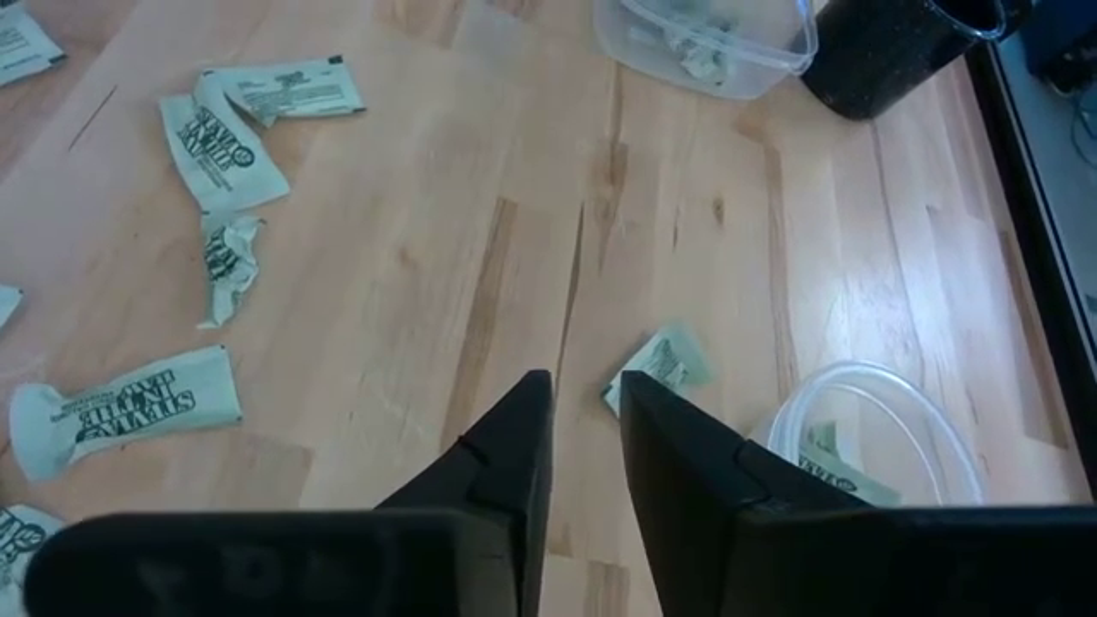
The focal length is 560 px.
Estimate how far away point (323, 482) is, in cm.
19.8
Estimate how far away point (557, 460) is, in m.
0.232
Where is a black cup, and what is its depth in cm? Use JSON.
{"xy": [888, 40], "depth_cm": 35.7}
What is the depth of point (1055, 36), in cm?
269.5
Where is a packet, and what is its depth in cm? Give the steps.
Location: (233, 179)
Endpoints: (180, 174), (250, 131)
Size in pixels = √((250 − 180)² + (174 − 131)²) = 82 px
Physical size ≈ 3.2 cm
Distance from the camera = focal length × physical size / size in pixels = 560 × 3.2 / 82 = 21.9 cm
